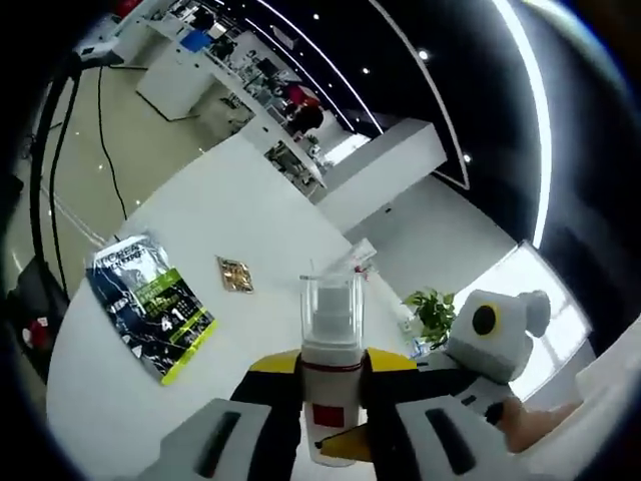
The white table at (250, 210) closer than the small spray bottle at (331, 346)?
no

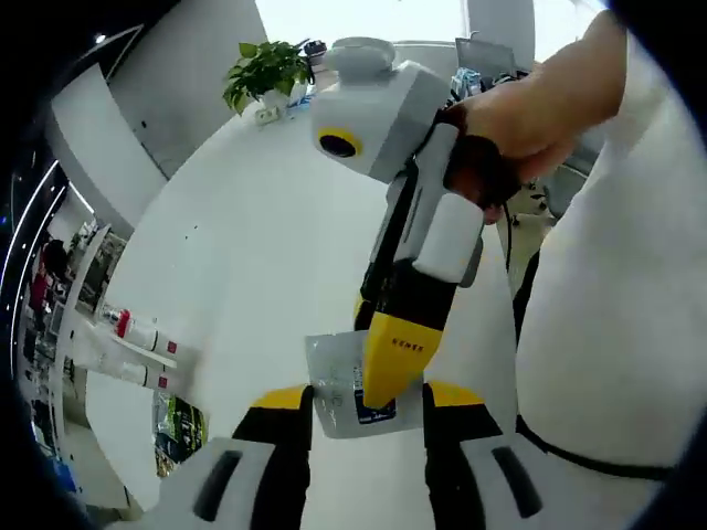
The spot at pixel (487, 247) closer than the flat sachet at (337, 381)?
no

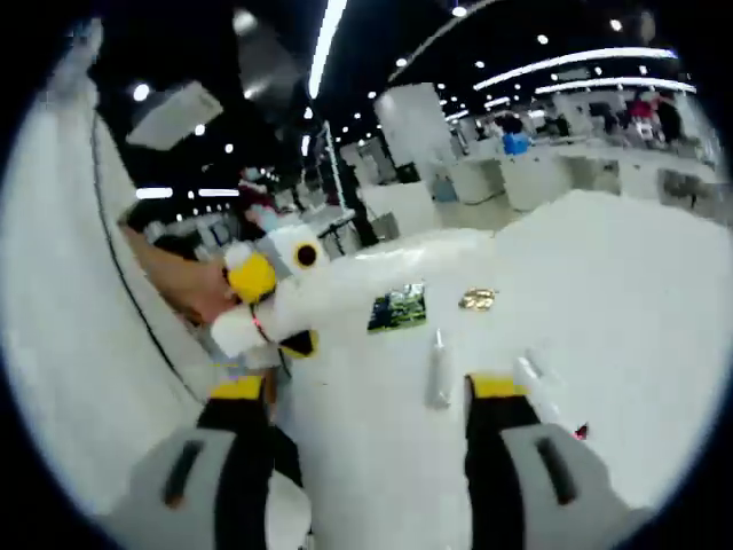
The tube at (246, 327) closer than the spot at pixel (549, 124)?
yes

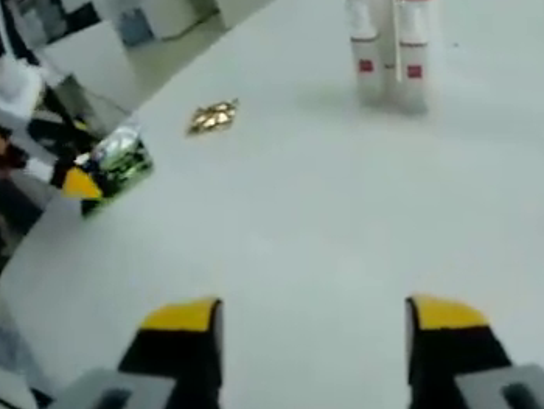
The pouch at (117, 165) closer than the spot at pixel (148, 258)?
no

